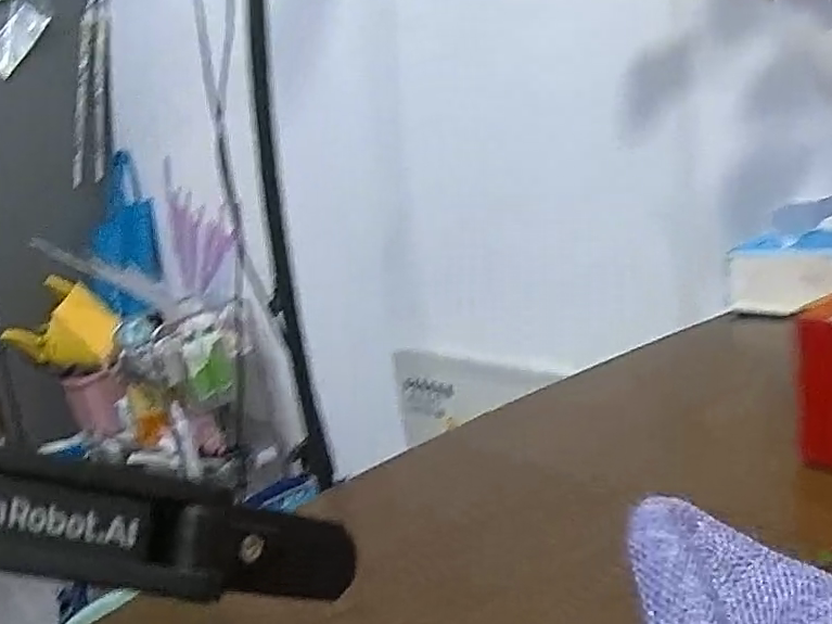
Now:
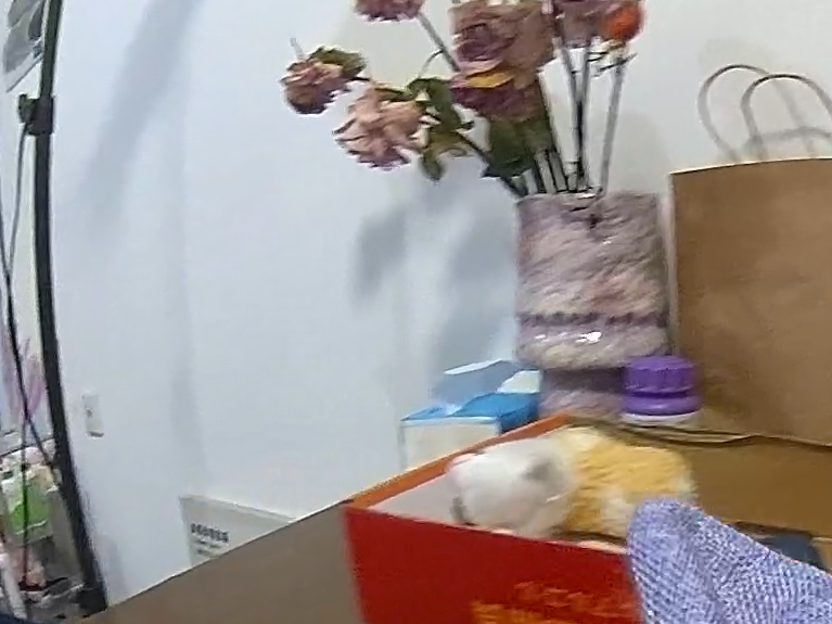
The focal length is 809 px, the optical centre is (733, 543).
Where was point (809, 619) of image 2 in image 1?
moved
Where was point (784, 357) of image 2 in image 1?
out of view
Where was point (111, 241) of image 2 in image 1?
[306, 93]
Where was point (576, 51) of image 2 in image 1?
out of view
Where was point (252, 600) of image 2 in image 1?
[622, 434]
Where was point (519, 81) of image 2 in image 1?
out of view
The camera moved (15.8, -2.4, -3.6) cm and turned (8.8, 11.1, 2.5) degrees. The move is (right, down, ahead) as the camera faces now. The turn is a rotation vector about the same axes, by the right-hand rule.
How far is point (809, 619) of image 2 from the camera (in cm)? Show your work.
Same point in image 1: it moved, so can't triangulate
Depth ≈ 16.9 cm
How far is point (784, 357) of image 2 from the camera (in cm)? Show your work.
Same point in image 1: out of view, so can't triangulate
Depth ≈ 60.6 cm
